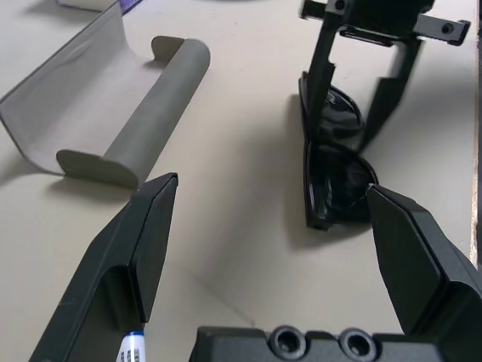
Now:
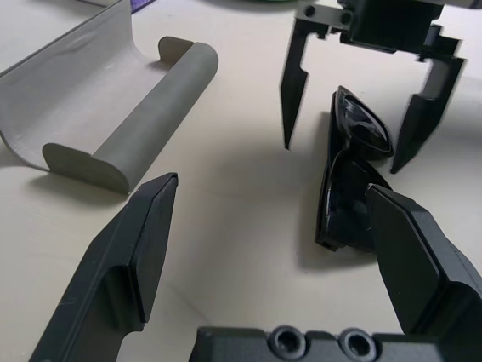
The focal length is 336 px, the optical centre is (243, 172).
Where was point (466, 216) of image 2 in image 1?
[454, 181]
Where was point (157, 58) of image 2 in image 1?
[152, 57]
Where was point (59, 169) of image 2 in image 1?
[73, 173]
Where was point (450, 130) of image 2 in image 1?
[437, 100]
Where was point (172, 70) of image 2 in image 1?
[167, 68]
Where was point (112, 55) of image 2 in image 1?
[109, 60]
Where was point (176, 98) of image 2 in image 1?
[173, 96]
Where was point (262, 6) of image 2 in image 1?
out of view
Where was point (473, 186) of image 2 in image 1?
[460, 152]
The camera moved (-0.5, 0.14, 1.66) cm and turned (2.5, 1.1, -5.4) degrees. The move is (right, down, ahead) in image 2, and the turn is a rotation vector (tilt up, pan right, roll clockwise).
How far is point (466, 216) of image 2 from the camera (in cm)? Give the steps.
In image 1: (454, 181)
Lens distortion: small
With the camera's turn undone = (454, 181) rotated by (-2.5, -1.1, 5.4) degrees = (443, 215)
Disparity in x = 443 - 466 = -23 px
Pixels from centre = 443 - 243 = 200 px
Depth = (focal length * move right - pixels from centre * move ahead) / disparity = (336 * (-0.5) - 200 * 1.66) / (-23) = (-168 - 332) / (-23) = -500 / (-23) = 21.7 cm
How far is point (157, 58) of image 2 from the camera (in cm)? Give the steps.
In image 1: (152, 57)
Lens distortion: small
With the camera's turn undone = (152, 57) rotated by (-2.5, -1.1, 5.4) degrees = (157, 64)
Disparity in y = 64 - 58 = 6 px, too small to triangulate
Estimated depth ≈ 32.5 cm
